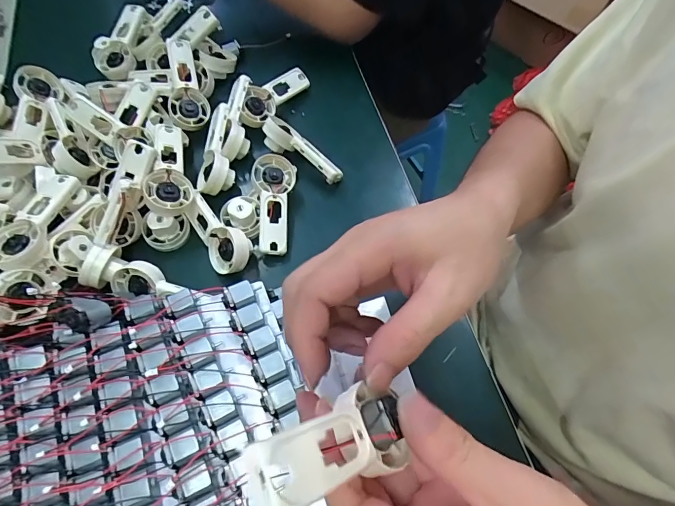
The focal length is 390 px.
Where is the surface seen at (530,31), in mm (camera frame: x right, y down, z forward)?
(645, -741, 1316)

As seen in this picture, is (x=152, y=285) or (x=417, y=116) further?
(x=417, y=116)

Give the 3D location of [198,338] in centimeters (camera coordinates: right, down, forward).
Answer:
(-9.6, 5.8, 27.0)

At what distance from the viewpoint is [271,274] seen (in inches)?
14.43

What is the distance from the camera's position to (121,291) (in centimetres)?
32.0

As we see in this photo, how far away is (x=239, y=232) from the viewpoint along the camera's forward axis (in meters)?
0.334

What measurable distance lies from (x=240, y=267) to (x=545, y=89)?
0.296 metres

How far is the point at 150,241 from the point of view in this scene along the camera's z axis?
0.350m

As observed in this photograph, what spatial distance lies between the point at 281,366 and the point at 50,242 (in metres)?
0.226

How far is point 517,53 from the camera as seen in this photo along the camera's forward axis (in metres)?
1.349

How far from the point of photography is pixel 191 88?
1.318 ft

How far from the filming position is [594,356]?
0.269m

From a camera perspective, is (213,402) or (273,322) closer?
(213,402)

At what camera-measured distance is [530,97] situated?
0.341 metres

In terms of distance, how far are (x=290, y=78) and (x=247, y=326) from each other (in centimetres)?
28.4

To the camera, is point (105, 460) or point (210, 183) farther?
point (210, 183)

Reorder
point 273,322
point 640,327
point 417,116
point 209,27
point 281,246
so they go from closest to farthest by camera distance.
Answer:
point 640,327, point 273,322, point 281,246, point 209,27, point 417,116

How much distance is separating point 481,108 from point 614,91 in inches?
47.48

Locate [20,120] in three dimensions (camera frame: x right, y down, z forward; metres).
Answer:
(-0.309, -0.130, 0.384)

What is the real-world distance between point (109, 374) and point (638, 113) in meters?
0.369

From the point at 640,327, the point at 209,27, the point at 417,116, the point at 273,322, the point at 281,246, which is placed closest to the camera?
the point at 640,327

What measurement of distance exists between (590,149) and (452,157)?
110.0cm

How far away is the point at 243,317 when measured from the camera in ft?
0.922
